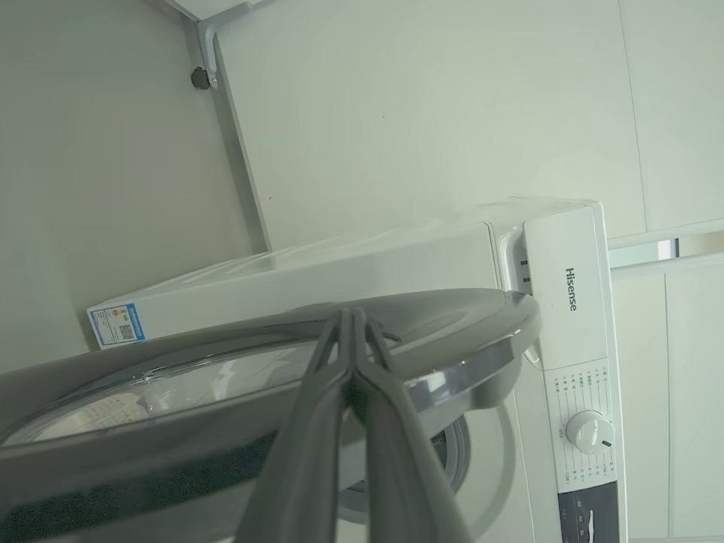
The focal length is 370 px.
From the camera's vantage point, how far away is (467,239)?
0.434 meters

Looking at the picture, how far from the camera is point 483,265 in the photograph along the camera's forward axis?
0.437 metres

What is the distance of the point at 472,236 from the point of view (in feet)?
1.425

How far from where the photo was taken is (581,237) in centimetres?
44.1
